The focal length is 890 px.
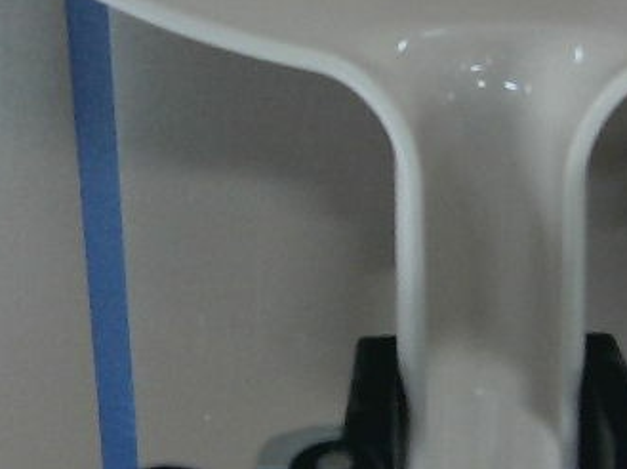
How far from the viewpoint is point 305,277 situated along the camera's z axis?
224mm

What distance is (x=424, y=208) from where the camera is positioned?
0.495 ft

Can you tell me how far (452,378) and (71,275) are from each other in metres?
0.115

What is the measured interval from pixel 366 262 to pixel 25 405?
0.100 metres

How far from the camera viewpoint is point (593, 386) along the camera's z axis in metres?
0.135

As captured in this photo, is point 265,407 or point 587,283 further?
point 265,407

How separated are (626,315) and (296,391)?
0.086 metres

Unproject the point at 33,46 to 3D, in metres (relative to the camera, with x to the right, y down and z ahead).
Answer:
(-0.064, -0.043, 0.212)

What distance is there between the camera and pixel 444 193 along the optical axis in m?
0.152

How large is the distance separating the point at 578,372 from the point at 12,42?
0.147m

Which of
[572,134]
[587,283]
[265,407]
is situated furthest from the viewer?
[265,407]

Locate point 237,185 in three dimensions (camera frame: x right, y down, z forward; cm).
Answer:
(-1.8, -1.2, 21.7)

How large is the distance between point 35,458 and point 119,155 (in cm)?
9.1

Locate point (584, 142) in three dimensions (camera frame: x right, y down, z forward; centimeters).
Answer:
(4.5, -1.5, 14.5)

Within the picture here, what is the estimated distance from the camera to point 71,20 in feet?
0.683

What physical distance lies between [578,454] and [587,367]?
0.017 m

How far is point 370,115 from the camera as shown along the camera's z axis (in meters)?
0.206

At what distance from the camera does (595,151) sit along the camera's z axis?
0.658 feet

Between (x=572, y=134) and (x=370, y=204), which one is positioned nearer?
(x=572, y=134)

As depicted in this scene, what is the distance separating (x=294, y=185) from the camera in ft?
0.705

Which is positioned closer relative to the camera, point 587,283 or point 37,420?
point 587,283

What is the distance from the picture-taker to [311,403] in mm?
237

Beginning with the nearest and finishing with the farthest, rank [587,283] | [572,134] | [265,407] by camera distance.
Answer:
[572,134] < [587,283] < [265,407]
